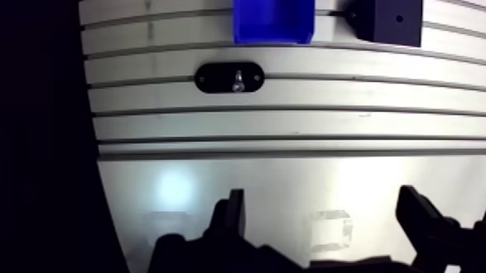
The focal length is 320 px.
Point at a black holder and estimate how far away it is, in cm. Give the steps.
Location: (214, 78)
Edge pixels: (194, 78), (264, 76)
Size in pixels = sqrt((264 - 194)^2 + (78 - 76)^2) = 70 px
Actual size: about 10.5 cm
Distance = focal length * actual size / size in pixels = 320 * 10.5 / 70 = 48.0 cm
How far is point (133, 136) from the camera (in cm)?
50.1
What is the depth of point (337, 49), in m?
0.46
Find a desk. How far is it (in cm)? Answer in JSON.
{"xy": [291, 124], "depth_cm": 50.4}
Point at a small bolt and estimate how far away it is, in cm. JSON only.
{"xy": [238, 79], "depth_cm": 43.4}
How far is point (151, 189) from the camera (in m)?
0.53
